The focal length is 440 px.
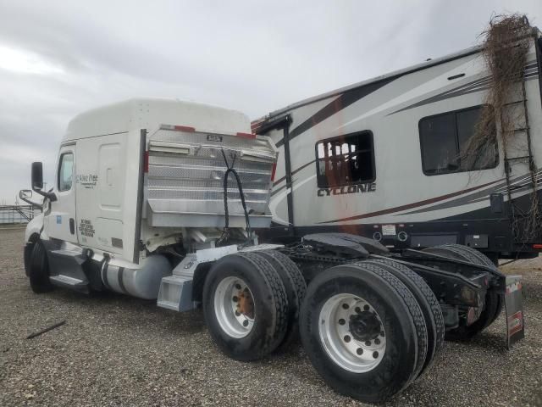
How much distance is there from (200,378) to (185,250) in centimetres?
245

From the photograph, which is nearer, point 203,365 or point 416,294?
point 416,294

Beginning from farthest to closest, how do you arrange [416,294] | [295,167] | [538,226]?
1. [295,167]
2. [538,226]
3. [416,294]

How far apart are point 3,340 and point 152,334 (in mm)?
1559

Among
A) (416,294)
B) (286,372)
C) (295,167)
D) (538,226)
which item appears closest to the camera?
(416,294)

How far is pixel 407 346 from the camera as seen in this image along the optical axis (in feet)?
9.41

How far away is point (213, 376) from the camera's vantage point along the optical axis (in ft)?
12.0

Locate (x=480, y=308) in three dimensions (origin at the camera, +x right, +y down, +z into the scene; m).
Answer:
(1.65, 0.82, 3.49)

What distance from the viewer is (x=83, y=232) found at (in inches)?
243

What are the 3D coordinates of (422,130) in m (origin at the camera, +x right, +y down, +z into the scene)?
(2.17, -1.05, 6.37)

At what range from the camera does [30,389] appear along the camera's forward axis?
348 cm

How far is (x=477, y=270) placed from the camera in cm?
371

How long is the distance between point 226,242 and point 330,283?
9.63 feet

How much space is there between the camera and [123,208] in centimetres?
536

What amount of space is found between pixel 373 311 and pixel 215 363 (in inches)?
61.7

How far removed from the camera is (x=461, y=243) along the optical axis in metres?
6.00

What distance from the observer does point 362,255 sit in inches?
148

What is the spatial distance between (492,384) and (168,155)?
3893mm

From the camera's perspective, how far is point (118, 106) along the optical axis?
5.53 meters

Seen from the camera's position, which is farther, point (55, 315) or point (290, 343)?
point (55, 315)

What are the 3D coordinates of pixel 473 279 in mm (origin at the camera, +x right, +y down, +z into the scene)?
(1603, 599, 3500)

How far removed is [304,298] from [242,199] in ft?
8.10

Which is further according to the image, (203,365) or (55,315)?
(55,315)
